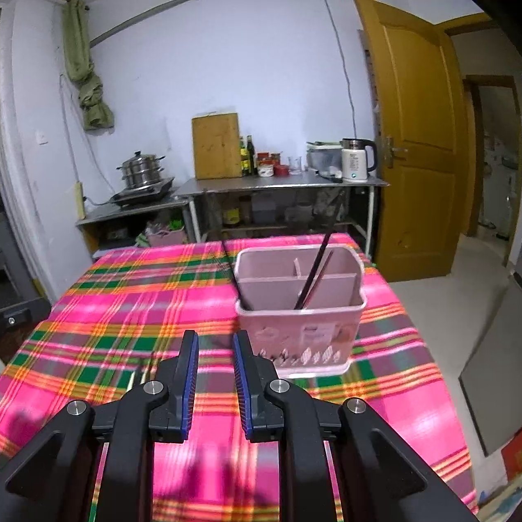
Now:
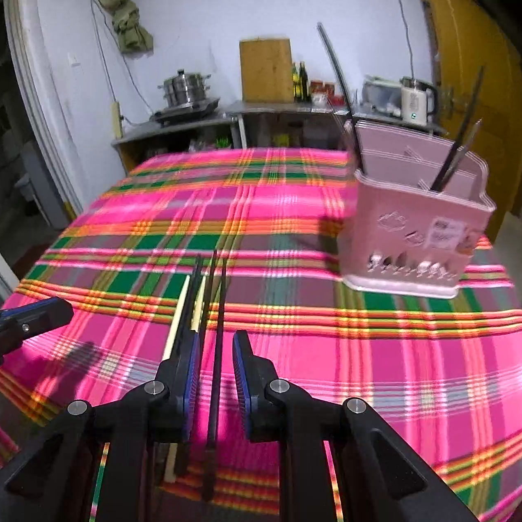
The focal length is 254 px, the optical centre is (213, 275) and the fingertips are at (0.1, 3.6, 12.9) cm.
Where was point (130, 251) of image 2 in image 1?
[92, 349]
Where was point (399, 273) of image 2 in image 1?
[286, 363]
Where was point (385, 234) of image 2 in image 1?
[264, 341]
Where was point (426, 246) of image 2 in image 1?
[302, 344]
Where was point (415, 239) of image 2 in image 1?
[291, 341]
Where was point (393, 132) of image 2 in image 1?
[276, 250]
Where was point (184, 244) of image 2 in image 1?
[131, 345]
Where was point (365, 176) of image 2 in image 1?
[240, 307]
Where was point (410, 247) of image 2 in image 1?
[288, 347]
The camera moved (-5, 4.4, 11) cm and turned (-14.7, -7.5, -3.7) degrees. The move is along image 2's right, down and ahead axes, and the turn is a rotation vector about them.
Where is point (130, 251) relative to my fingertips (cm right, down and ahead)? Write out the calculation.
Same point in image 1: (92, 349)
Lens distortion: too large to triangulate
Estimated depth ≈ 33.2 cm
Right of the camera ≈ -11.3 cm
Down from the camera ≈ -3.4 cm
From the fingertips = (right, down, depth) - fingertips = (-11.3, -3.4, 33.2) - (0.1, 3.6, 12.9) = (-11.4, -7.0, 20.3) cm
Would closing now pinch that exact spot? no
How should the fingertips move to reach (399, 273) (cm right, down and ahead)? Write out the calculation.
Same point in image 1: (286, 363)
Lens distortion: too large to triangulate
Estimated depth ≈ 19.3 cm
Right of the camera ≈ 17.7 cm
Down from the camera ≈ -0.3 cm
From the fingertips = (right, down, depth) - fingertips = (17.7, -0.3, 19.3) - (0.1, 3.6, 12.9) = (17.6, -3.9, 6.4) cm
Would closing now pinch that exact spot? no
